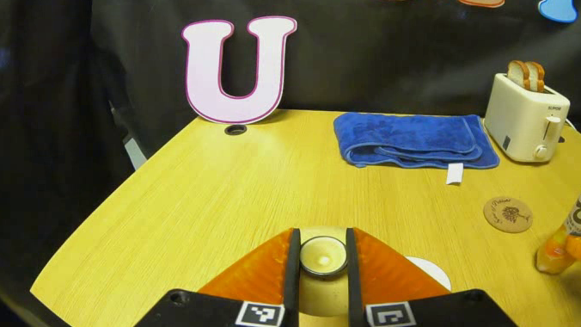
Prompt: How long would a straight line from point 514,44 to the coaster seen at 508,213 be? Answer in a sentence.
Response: The real-world distance between point 514,44 and the coaster seen at 508,213 is approximately 45.3cm.

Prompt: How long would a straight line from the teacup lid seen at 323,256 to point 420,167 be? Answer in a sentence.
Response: The real-world distance between the teacup lid seen at 323,256 and point 420,167 is approximately 40.3cm.

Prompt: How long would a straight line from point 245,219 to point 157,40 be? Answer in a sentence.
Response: The real-world distance between point 245,219 and point 157,40 is approximately 59.3cm.

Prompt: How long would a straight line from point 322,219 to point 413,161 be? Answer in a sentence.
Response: The real-world distance between point 322,219 and point 413,161 is approximately 22.2cm.

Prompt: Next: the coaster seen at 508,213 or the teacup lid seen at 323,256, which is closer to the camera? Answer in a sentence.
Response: Looking at the coaster seen at 508,213 and the teacup lid seen at 323,256, the camera sits closer to the teacup lid.

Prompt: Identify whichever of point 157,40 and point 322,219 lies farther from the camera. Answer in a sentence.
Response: Between point 157,40 and point 322,219, the one lying at greater depth is point 157,40.

